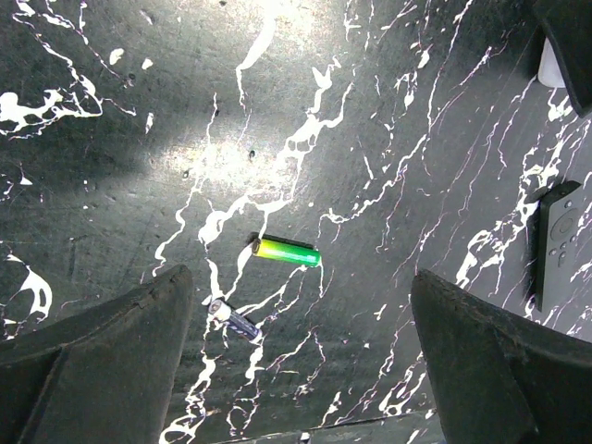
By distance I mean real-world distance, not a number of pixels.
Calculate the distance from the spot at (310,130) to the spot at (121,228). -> 10.7 cm
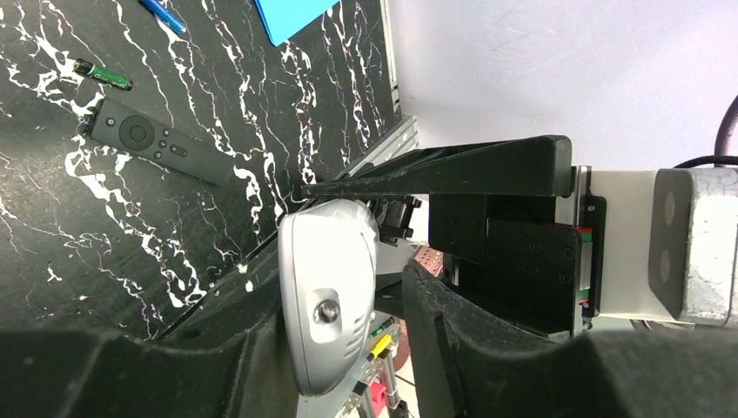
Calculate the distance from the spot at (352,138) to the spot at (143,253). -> 38.3 cm
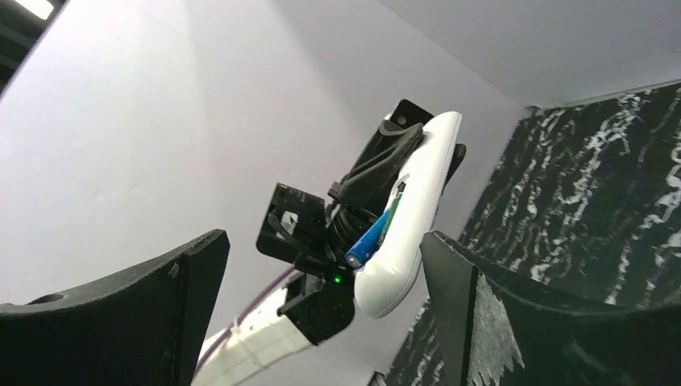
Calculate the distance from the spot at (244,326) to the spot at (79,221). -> 50.9 cm
